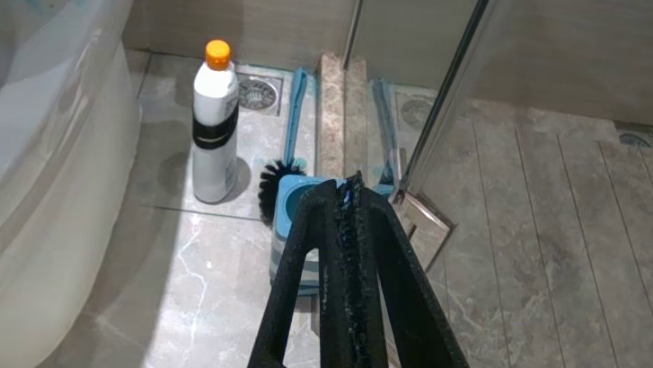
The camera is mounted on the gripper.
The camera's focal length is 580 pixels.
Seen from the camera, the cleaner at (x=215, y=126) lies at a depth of 31.3 in.
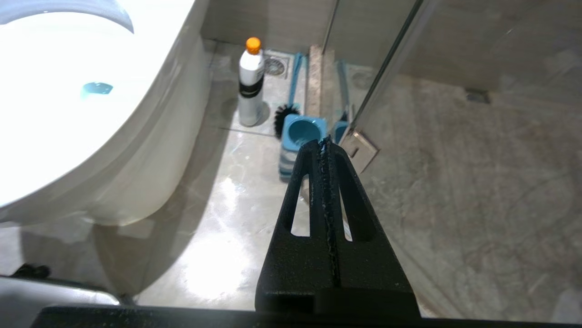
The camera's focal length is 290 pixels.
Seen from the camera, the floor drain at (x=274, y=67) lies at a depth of 38.6 in.
